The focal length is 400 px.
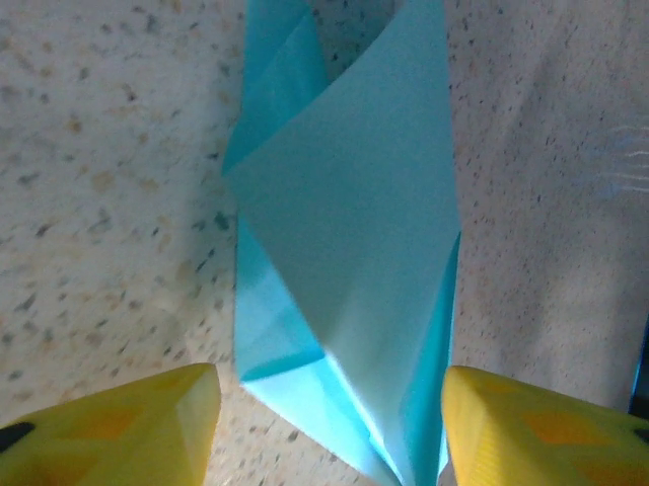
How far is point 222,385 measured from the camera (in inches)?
4.17

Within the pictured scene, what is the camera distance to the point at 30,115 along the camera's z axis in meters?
0.071

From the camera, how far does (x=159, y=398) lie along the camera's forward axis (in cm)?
7.3

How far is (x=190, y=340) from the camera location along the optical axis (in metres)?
0.098

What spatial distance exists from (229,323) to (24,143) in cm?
6.0

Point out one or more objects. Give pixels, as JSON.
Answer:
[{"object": "paper", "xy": [345, 254]}]

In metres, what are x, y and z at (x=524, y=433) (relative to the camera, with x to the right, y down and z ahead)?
(0.032, 0.031, 0.063)

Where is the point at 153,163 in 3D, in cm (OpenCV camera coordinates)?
(-3.7, -1.7, 8.6)

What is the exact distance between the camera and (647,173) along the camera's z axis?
0.373 meters

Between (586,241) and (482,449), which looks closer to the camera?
(482,449)

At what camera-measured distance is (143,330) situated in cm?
9.0

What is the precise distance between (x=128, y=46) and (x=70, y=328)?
5.9 centimetres

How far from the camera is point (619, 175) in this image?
0.314 meters

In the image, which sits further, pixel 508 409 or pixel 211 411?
pixel 211 411

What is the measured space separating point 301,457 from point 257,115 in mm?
108

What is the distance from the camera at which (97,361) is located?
8.5 centimetres

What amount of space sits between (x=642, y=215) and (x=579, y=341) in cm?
16.8

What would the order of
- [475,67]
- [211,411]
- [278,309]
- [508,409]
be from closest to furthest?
1. [508,409]
2. [211,411]
3. [278,309]
4. [475,67]
